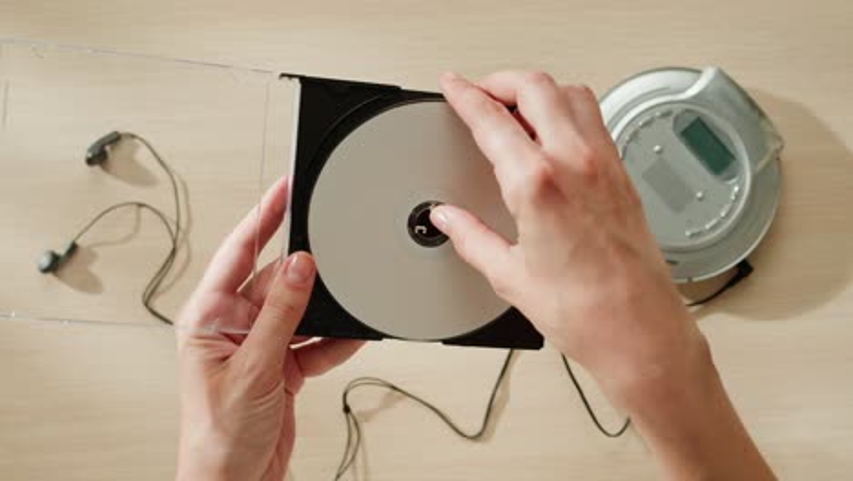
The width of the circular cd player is 127 mm.
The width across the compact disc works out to 117 mm.
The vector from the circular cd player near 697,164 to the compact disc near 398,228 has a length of 220 mm.
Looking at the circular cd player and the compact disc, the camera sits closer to the compact disc.
